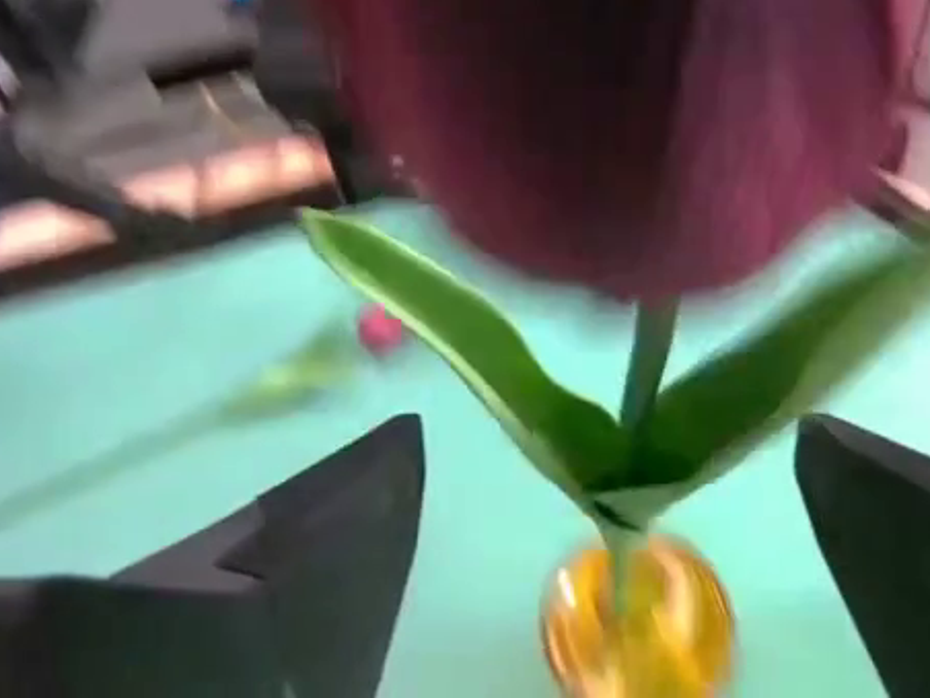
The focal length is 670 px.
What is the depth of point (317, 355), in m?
0.463
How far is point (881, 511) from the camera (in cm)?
8.3
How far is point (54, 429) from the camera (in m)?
0.441
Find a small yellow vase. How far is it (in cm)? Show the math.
Position in the image: (636, 620)
Edge pixels: (542, 615), (731, 615)
Size in pixels = 731 - 542 = 189 px
Real size ~ 7.1 cm
Depth = focal length * real size / size in pixels = 670 * 7.1 / 189 = 25.2 cm
